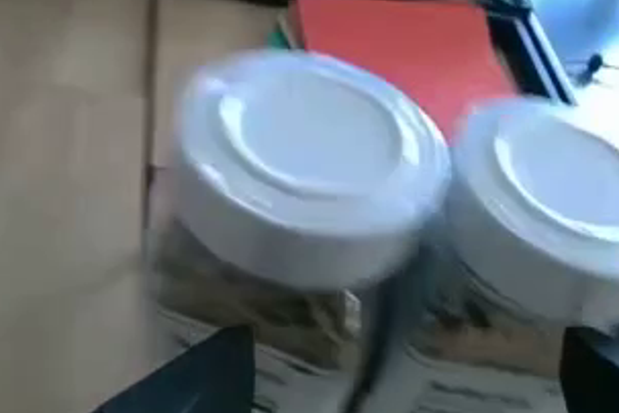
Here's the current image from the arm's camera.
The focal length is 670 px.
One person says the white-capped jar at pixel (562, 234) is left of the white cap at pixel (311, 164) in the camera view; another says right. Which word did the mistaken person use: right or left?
left
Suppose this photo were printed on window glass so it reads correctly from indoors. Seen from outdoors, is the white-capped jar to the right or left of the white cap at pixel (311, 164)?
left
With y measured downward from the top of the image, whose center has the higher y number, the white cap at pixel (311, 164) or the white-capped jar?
the white-capped jar
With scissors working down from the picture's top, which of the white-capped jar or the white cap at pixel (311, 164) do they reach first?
the white cap
